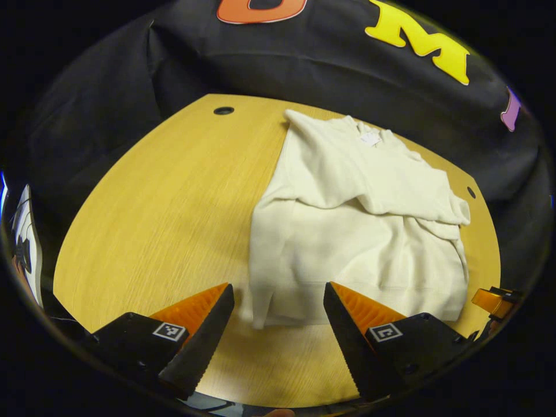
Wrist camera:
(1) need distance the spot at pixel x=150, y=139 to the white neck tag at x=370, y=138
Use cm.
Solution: 52.3 centimetres
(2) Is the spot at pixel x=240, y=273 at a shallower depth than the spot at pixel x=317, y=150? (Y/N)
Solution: Y
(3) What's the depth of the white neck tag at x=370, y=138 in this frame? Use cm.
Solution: 38.4 centimetres
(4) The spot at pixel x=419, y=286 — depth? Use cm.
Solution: 18.7 centimetres
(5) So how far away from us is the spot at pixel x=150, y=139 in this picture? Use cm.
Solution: 32.5 centimetres
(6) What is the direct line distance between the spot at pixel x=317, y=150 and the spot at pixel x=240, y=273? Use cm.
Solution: 24.8 centimetres
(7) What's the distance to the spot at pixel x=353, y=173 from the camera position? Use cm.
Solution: 27.2 centimetres
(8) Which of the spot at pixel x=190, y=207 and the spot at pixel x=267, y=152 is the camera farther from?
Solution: The spot at pixel x=267, y=152
